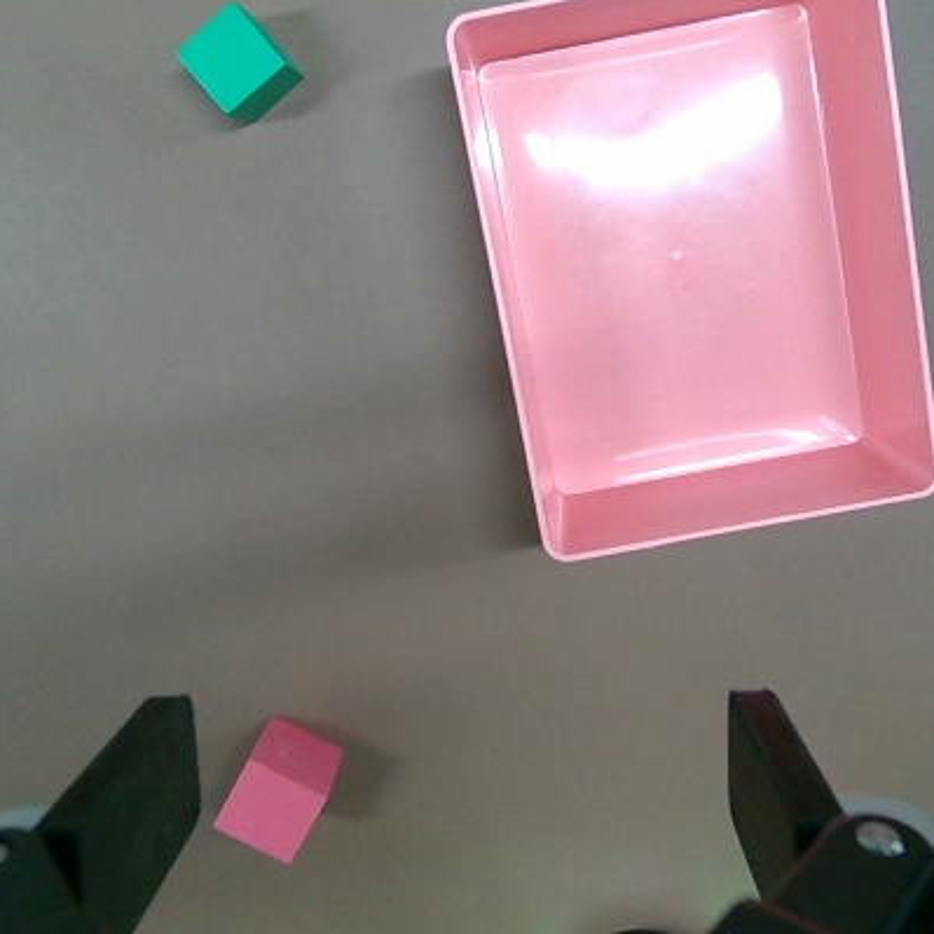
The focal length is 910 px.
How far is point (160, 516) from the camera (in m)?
0.649
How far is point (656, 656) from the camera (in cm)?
66.1
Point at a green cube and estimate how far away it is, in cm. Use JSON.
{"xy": [232, 57], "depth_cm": 55.1}
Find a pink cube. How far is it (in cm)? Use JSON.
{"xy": [275, 804], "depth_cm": 62.0}
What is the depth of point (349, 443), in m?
0.638
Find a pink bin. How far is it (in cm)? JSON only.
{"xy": [687, 139], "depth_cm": 59.9}
